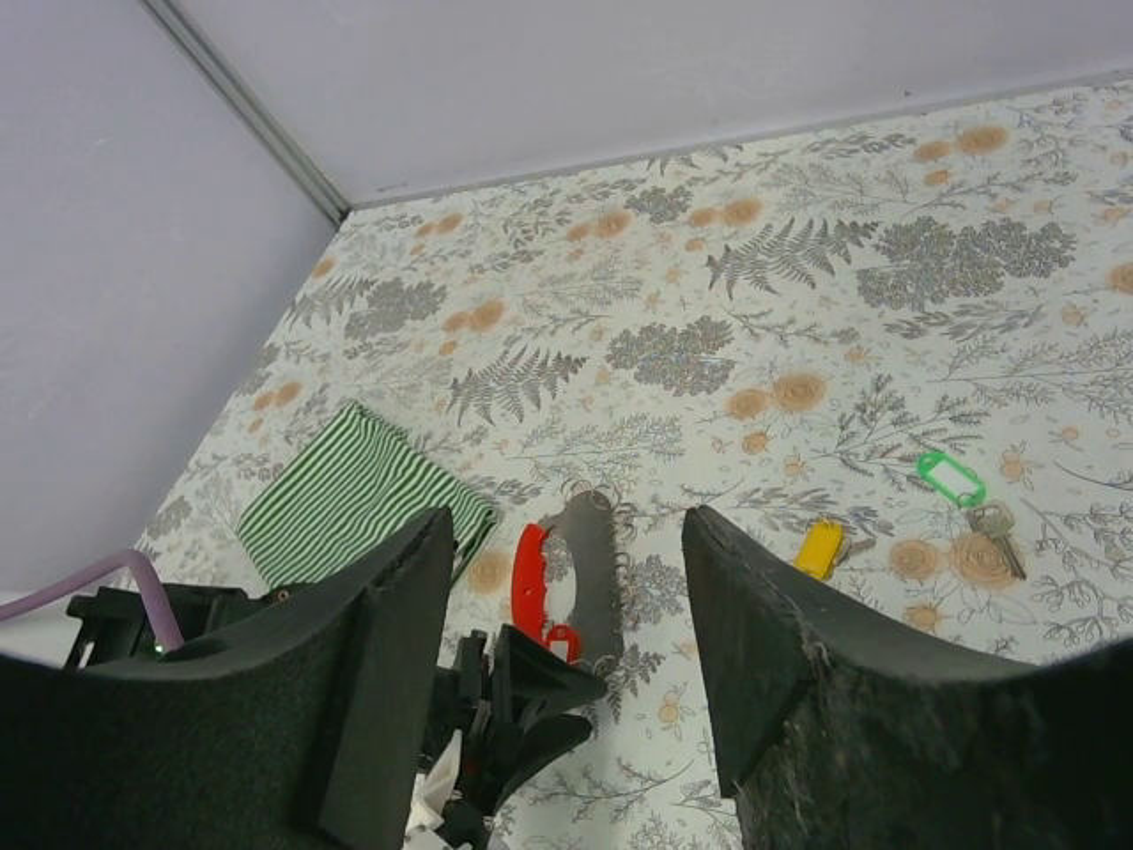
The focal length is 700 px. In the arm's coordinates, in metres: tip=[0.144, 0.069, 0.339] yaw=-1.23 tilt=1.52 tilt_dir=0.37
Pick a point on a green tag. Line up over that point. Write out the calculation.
Green tag: at (949, 479)
Where the gripper would land: (818, 785)
Offset right in the picture ≈ 0.121 m
Offset up in the picture ≈ 0.176 m
Picture right, in the arm's axes = (cos(yaw), sin(yaw)) = (cos(-1.23), sin(-1.23)) = (0.334, -0.942)
Picture up, in the arm's axes = (-sin(yaw), cos(yaw)) = (0.942, 0.334)
Move = offset right × picture right + offset up × picture up = 0.121 × (0.334, -0.942) + 0.176 × (0.942, 0.334) = (0.206, -0.055) m
Goal = tip + move = (0.144, 0.069) + (0.206, -0.055) = (0.350, 0.014) m
Distance to move = √(0.206² + (-0.055)²) = 0.213 m
Lined up already (within 0.02 m)? 0.213 ≥ 0.02, so no
